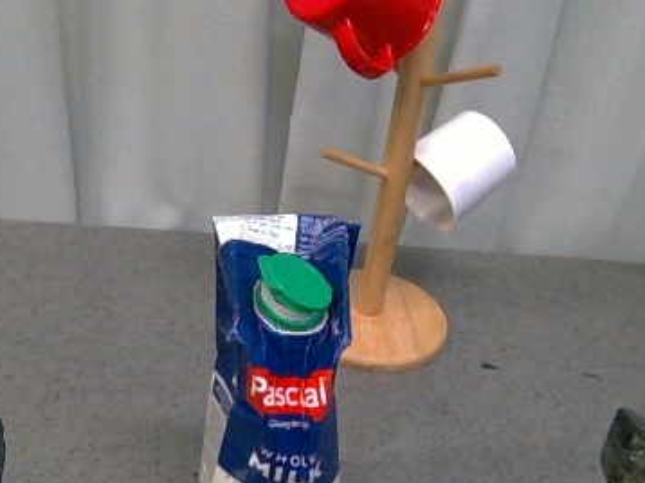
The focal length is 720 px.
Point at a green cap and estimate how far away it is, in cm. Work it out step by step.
Pixel: (294, 292)
Edge pixels: (256, 291), (332, 291)
Apparent size = 332 - 256 = 76 px
Actual size ~ 3.1 cm
Distance from the camera = focal length * actual size / apparent size = 720 * 3.1 / 76 = 29.4 cm
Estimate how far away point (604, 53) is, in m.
0.61
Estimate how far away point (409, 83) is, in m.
0.48
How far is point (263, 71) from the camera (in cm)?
63.2
